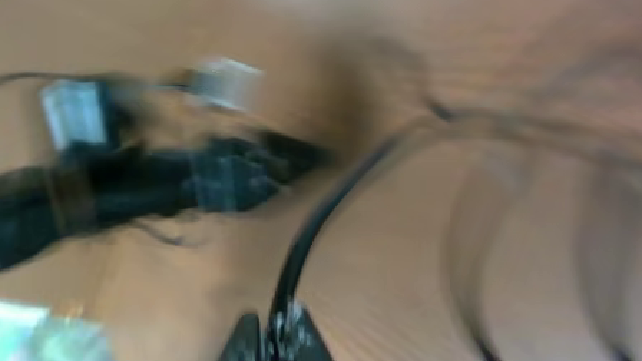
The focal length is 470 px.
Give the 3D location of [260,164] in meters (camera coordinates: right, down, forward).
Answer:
(-0.047, -0.012, 0.352)

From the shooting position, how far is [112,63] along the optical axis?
890mm

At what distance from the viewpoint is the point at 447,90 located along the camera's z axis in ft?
1.19

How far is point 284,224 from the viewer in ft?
1.58

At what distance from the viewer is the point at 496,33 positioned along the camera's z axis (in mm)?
344

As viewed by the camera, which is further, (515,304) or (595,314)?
(515,304)

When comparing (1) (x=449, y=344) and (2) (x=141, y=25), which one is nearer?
(1) (x=449, y=344)

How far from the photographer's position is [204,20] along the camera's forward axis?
0.91 metres

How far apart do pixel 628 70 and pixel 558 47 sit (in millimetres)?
46

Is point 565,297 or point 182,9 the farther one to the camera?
point 182,9

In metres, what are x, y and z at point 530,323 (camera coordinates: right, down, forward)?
(0.113, 0.078, 0.269)

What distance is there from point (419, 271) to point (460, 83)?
0.460ft

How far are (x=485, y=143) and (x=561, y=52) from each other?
69mm

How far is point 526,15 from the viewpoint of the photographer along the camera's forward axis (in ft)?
1.08

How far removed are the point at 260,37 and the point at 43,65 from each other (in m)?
0.46

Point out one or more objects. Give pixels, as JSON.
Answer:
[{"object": "black cable", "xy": [301, 247]}]

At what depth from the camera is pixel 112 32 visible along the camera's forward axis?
2.892 feet

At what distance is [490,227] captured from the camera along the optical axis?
30.4 centimetres
